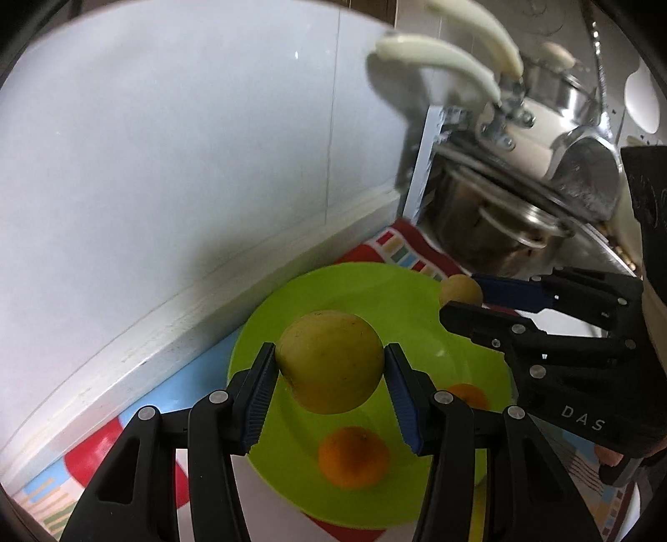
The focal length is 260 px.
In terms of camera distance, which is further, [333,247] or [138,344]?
[333,247]

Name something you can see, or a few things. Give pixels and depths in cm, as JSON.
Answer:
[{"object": "green plate", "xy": [267, 334], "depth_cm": 18.6}, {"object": "large yellow-green fruit", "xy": [329, 361], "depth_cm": 8.9}]

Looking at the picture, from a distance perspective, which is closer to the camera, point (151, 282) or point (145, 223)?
point (145, 223)

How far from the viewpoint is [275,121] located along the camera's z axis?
140mm

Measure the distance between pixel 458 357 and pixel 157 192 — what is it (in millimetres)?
245

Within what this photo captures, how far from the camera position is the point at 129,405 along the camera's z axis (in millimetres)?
129

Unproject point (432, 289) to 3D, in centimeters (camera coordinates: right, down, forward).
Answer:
(9.6, 0.7, 22.9)

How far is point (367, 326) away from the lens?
0.345 ft

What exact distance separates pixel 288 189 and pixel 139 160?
11.5 cm

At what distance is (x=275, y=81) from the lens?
119mm

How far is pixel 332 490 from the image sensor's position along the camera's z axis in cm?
11.6

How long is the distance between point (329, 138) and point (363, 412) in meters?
0.210

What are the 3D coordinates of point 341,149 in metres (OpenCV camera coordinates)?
(0.009, -0.116, 0.202)

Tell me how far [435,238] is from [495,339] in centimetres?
23.4

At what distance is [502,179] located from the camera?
19.8 cm

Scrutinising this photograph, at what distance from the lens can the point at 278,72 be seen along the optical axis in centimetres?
11.5

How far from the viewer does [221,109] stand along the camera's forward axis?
4.26 inches

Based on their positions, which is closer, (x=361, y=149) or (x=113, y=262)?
(x=113, y=262)
